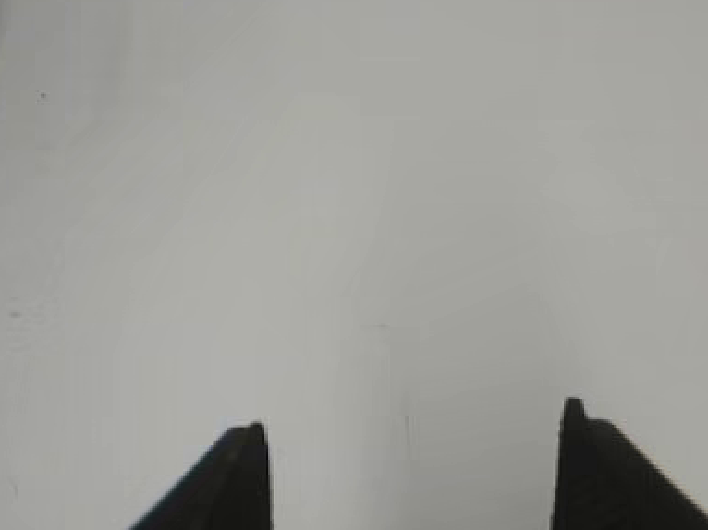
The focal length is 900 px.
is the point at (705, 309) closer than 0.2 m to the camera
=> Nope.
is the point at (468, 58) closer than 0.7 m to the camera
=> Yep.
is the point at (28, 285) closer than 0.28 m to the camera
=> Nope.
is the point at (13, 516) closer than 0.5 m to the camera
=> Yep.
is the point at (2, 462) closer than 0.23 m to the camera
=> Nope.
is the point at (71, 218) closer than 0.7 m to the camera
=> Yep.
